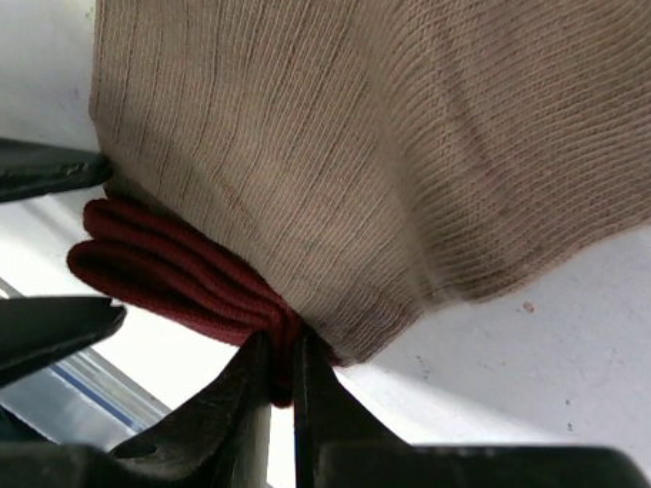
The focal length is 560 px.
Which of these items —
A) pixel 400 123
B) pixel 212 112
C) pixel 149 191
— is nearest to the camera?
pixel 400 123

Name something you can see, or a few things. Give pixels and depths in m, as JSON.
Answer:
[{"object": "tan sock", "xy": [436, 117], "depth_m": 0.076}]

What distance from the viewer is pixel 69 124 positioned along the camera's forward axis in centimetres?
13.7

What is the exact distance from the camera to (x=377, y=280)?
112 millimetres

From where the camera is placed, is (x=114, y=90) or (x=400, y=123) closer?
(x=400, y=123)

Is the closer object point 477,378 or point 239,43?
point 239,43

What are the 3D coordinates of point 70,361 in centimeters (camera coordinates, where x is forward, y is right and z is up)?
(32.1, -15.0, -6.9)

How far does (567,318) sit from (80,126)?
11.7 centimetres

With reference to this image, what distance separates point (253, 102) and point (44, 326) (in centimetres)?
7.8

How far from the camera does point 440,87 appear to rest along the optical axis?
0.239 ft

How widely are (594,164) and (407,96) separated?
2.5cm

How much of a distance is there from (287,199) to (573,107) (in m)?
0.05

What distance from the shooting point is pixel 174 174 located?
4.69 inches

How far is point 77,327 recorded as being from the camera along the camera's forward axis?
13.1 cm

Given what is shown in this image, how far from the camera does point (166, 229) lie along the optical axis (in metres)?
0.13

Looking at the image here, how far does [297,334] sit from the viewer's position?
0.441 feet

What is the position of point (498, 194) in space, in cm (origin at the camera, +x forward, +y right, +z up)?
(8.0, 2.4, 0.7)

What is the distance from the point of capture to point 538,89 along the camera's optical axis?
69 millimetres
